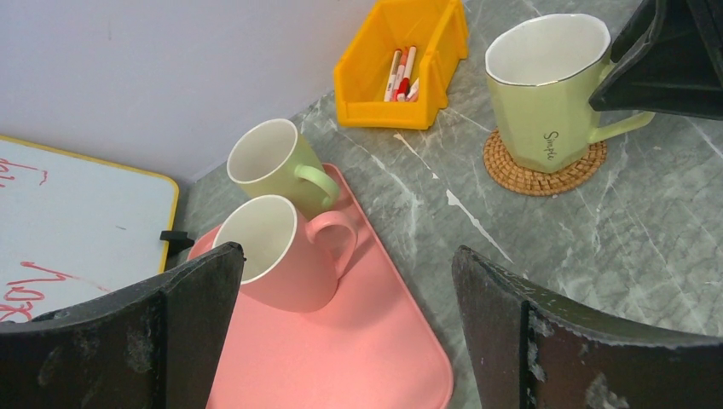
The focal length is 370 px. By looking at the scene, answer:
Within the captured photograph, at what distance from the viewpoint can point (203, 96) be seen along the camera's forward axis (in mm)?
501

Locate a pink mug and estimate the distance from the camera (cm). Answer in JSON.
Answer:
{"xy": [282, 264], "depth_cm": 27.5}

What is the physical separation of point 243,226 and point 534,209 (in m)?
0.260

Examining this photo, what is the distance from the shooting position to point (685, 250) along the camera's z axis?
0.871 ft

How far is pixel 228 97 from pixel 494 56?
1.204 feet

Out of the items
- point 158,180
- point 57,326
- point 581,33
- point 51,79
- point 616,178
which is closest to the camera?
point 57,326

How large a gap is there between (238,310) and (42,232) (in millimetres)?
235

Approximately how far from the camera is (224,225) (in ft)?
1.041

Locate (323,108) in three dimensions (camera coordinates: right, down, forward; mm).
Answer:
(-54, -144, 540)

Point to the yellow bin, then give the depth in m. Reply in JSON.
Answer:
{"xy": [374, 110], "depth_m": 0.428}

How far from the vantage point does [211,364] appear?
0.118m

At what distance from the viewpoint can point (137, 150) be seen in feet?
1.688

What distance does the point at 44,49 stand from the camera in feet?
1.325

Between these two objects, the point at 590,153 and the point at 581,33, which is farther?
the point at 590,153

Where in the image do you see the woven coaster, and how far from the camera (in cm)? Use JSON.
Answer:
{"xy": [546, 179], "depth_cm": 33.4}

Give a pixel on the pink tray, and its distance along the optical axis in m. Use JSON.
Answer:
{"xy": [358, 358], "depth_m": 0.315}

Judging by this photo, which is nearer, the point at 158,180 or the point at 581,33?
the point at 581,33

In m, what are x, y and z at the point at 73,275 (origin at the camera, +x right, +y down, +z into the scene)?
(-0.309, 0.074, 0.392)

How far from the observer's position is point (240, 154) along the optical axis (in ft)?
1.249

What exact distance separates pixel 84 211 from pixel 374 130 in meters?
0.366

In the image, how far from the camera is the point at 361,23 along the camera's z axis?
0.518m
